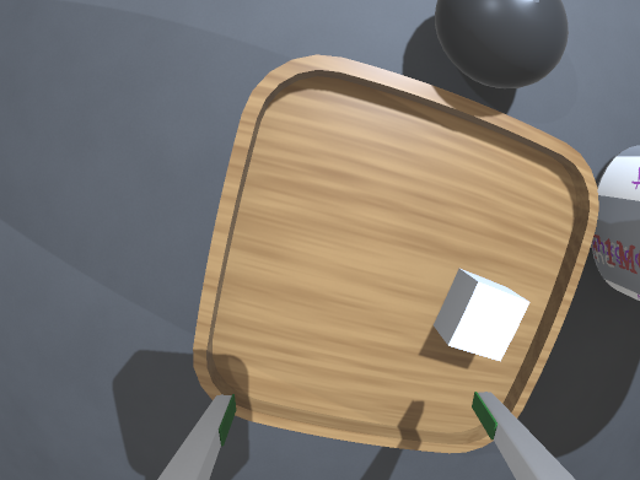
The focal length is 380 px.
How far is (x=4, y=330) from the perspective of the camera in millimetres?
135

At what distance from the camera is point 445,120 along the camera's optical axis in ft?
0.39

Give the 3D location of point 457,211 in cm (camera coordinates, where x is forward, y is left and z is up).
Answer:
(12.5, -4.7, 1.0)

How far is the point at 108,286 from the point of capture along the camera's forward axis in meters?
0.13

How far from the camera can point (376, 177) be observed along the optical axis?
0.12 meters

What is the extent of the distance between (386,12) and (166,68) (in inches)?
3.13

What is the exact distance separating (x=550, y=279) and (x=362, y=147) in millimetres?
90

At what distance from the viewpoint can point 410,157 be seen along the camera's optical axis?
0.399ft

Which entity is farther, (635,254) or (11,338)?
(11,338)

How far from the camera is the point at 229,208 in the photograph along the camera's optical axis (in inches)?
4.54

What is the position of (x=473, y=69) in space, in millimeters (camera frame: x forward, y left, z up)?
(97, -45, 50)

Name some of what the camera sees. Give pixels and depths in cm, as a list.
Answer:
- ball [501, 23]: 8.0 cm
- block [479, 316]: 11.3 cm
- tray [382, 255]: 12.7 cm

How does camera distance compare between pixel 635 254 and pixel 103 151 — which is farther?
pixel 103 151

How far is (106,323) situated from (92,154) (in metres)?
0.07

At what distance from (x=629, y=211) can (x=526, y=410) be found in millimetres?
100

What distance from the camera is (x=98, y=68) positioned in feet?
0.38

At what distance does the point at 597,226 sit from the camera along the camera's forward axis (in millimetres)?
120
